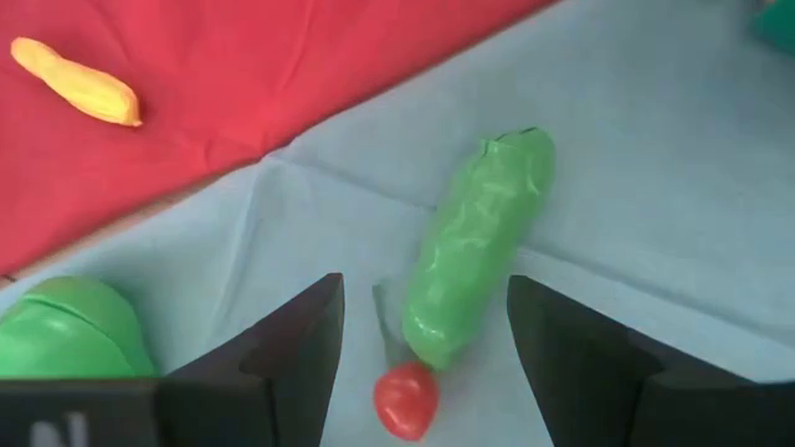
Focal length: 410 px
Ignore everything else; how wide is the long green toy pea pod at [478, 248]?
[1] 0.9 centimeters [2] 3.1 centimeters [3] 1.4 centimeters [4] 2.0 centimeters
2
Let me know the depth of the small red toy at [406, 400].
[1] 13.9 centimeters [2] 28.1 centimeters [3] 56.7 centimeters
1
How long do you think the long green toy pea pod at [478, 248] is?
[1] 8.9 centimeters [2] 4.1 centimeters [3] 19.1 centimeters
1
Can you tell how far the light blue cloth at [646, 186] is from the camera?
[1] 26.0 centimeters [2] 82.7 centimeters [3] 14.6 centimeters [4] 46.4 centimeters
3
